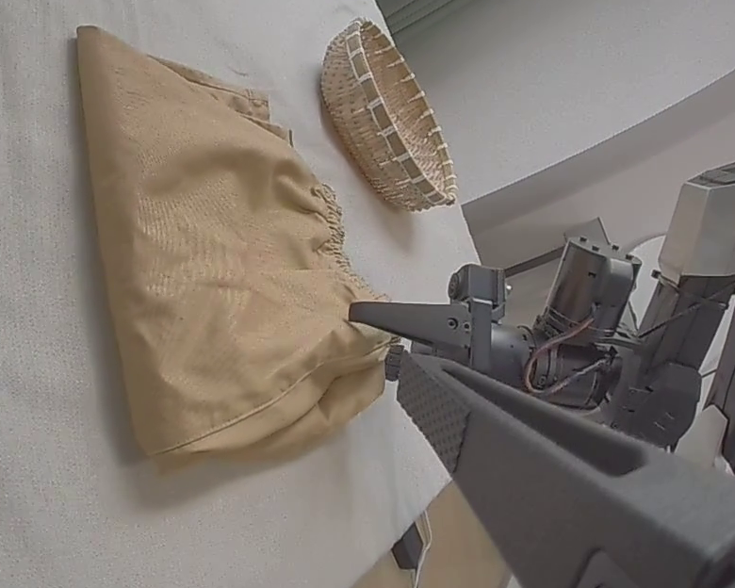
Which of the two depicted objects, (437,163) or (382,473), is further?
(437,163)

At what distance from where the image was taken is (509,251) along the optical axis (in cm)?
264.4

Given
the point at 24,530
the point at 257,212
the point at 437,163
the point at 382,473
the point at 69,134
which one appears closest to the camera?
the point at 24,530

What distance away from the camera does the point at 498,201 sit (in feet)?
7.206

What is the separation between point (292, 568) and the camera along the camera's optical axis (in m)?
0.330

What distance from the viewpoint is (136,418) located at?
22.5 centimetres

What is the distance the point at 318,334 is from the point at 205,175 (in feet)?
0.389

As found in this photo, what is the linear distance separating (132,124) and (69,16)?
101mm

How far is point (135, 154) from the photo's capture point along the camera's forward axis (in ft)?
0.744

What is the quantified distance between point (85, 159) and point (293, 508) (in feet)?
0.877

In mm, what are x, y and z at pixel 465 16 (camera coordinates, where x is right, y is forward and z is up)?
(485, 1911, 1094)

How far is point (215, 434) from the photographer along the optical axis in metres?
0.229

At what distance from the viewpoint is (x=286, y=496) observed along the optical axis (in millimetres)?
339

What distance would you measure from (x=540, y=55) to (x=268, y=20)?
5.599ft

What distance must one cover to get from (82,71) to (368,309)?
0.784ft

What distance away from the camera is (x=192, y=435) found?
21.9 cm

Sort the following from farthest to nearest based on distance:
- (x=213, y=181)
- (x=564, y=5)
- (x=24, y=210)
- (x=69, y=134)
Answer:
(x=564, y=5) > (x=213, y=181) > (x=69, y=134) > (x=24, y=210)

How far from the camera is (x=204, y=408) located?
0.737 ft

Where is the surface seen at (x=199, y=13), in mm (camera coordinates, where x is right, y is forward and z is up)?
(-138, 372, 249)

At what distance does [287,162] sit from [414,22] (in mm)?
1817

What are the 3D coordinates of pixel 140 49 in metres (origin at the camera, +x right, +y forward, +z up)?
(-0.155, 0.292, 0.172)

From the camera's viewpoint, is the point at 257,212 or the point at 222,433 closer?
the point at 222,433

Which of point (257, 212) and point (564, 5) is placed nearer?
point (257, 212)
